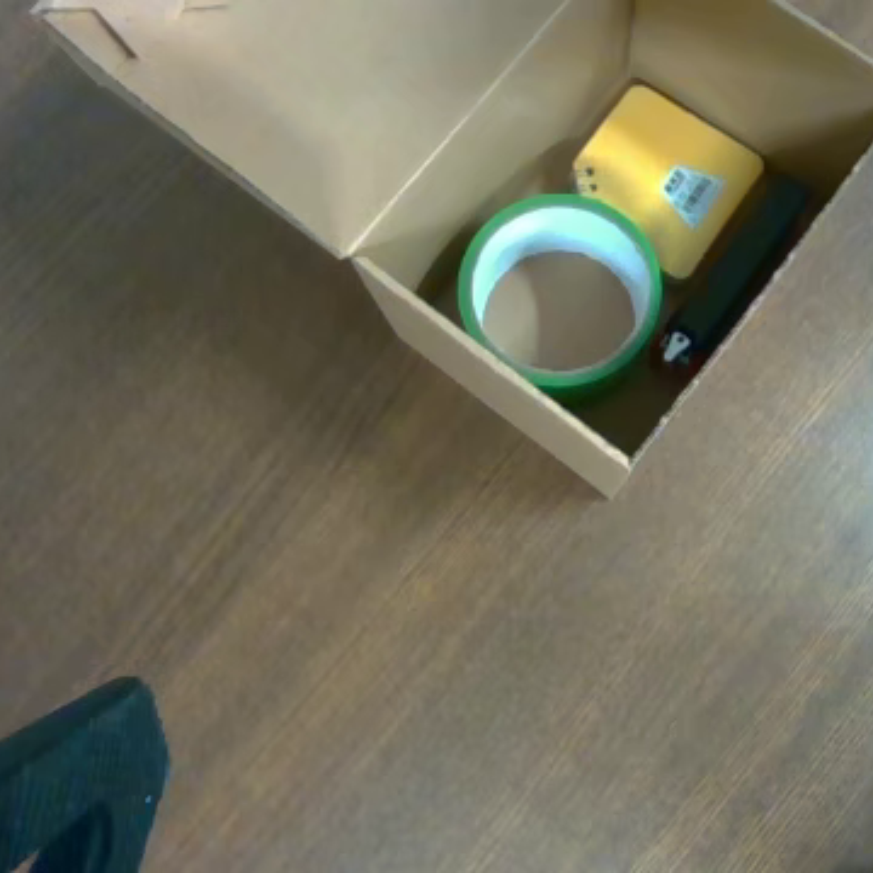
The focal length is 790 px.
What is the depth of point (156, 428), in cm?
38.9
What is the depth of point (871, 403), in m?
0.389
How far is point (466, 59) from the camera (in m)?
0.311
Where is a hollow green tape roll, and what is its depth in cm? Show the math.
Location: (556, 221)
Opposite edges: (484, 228), (642, 348)
Size in pixels = √((642 - 484)² + (348 - 228)²) = 198 px
Physical size ≈ 8.9 cm
Distance = focal length · physical size / size in pixels = 790 · 8.9 / 198 = 35.5 cm
